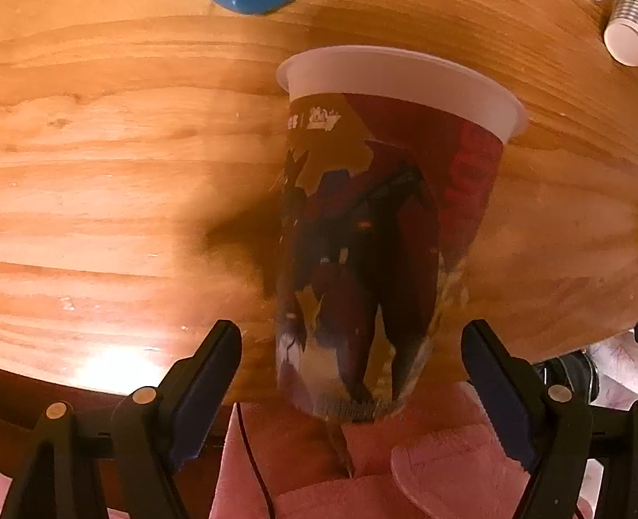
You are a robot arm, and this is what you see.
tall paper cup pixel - (375, 242)
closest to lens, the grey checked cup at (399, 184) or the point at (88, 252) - not in frame
